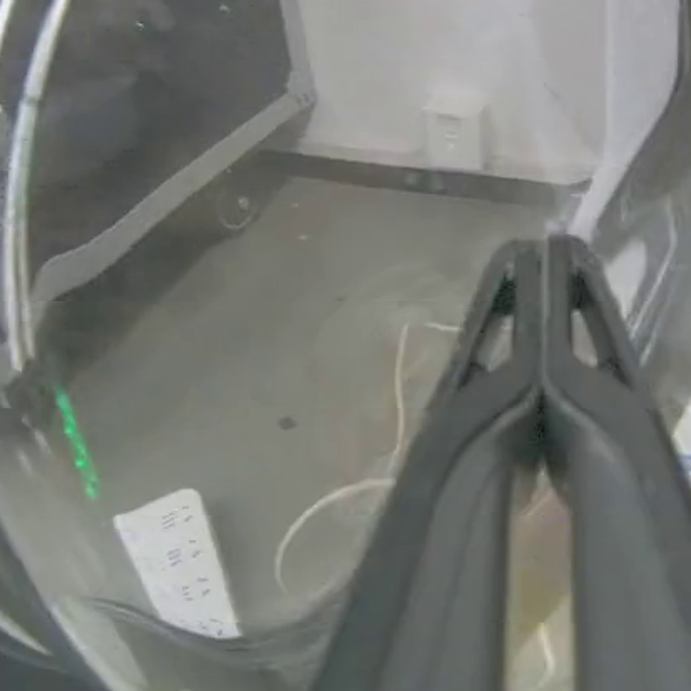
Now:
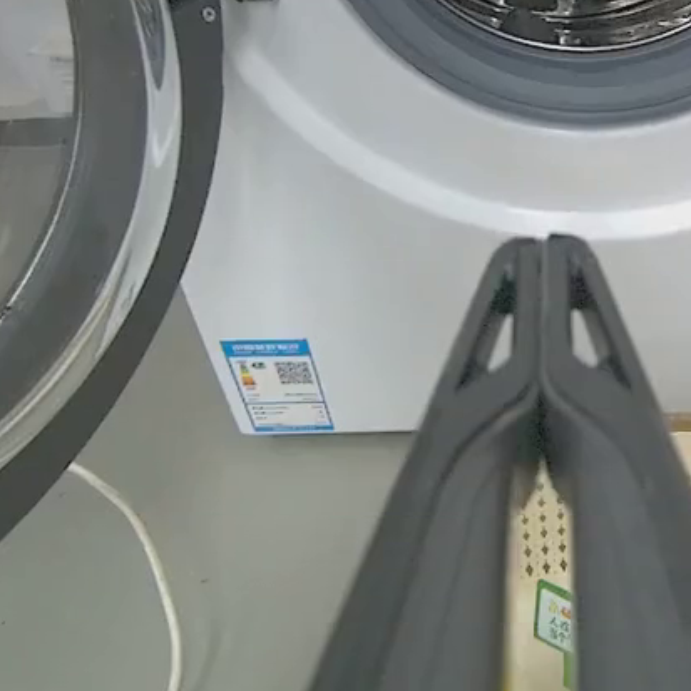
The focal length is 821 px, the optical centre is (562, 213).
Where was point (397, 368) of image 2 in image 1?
out of view
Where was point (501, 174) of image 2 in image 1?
out of view
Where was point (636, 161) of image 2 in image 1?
out of view
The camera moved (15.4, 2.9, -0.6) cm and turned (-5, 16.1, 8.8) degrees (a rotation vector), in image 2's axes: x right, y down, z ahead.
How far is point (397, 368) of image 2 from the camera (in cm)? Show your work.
Same point in image 1: out of view, so can't triangulate
Depth by eye ≈ 63.9 cm
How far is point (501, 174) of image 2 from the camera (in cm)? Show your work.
Same point in image 1: out of view, so can't triangulate
Depth by eye ≈ 55.2 cm
